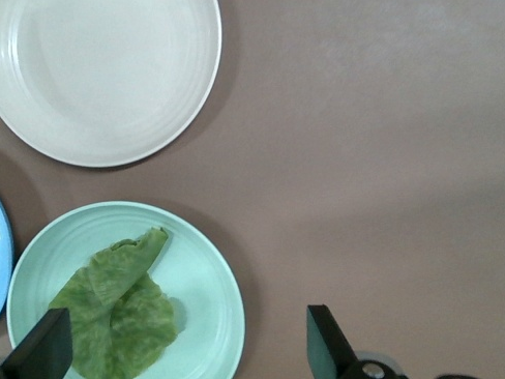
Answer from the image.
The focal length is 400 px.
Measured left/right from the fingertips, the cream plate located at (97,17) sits 3 in to the left.
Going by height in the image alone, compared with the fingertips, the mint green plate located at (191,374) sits lower.
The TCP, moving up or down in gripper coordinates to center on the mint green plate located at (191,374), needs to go 5 in down.
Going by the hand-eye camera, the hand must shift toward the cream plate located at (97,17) up.
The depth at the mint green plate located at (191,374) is 13 in.
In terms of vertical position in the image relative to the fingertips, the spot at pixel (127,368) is further down.
